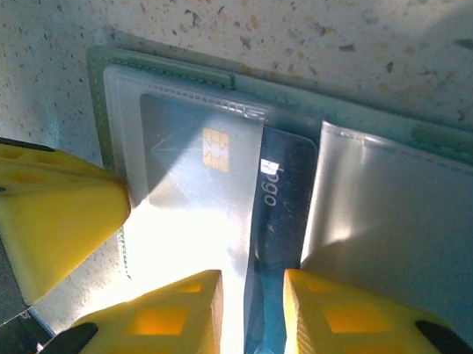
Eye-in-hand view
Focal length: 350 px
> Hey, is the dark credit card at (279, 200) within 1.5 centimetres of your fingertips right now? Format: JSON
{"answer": false}
